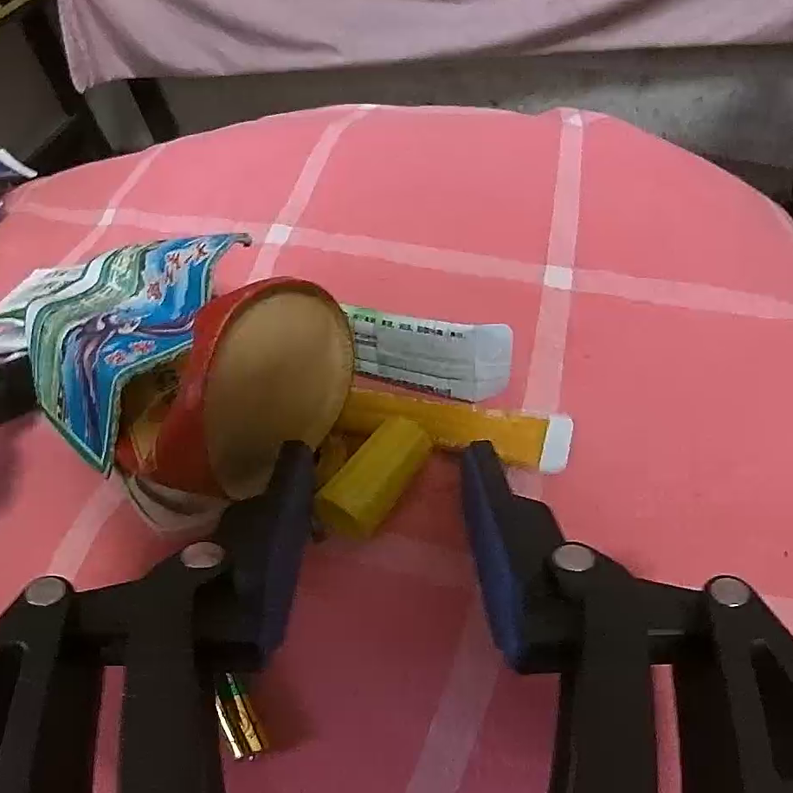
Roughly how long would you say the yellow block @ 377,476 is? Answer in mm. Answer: I'd guess 34 millimeters.
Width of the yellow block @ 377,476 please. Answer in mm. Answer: Close to 15 millimeters.
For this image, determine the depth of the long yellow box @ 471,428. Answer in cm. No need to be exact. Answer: The long yellow box @ 471,428 sits about 13 centimeters away.
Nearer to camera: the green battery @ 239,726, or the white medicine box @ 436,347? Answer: I'd say the green battery.
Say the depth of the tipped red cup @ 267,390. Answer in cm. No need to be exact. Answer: Its depth is about 11 centimeters.
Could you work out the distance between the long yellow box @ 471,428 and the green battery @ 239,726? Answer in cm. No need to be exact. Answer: Straight line: 9 centimeters.
